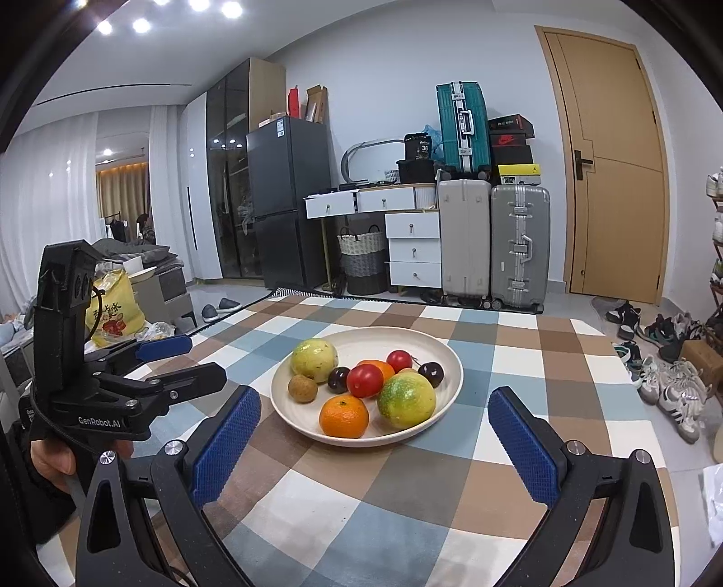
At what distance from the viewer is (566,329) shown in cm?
38.7

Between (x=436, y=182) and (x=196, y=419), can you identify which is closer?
(x=196, y=419)

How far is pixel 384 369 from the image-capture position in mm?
284

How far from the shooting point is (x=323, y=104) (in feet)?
7.08

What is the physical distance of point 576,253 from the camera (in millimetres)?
1740

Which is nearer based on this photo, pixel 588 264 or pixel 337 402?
pixel 337 402

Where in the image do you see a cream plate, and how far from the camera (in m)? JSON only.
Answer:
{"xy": [397, 336], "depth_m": 0.390}

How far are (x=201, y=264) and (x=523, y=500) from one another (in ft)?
13.29

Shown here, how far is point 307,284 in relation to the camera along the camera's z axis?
2.39m

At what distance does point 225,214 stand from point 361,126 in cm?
182.0

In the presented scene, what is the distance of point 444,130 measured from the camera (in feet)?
4.88

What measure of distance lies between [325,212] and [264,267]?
952 millimetres

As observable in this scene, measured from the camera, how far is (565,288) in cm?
188.0

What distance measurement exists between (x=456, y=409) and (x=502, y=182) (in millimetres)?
1733

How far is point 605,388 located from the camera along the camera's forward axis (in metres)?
0.24

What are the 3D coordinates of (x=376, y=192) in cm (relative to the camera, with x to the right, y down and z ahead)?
(0.8, -84.2, 182.8)

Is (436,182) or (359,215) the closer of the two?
(436,182)

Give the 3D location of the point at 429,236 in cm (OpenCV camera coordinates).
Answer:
(36.1, -50.4, 178.7)
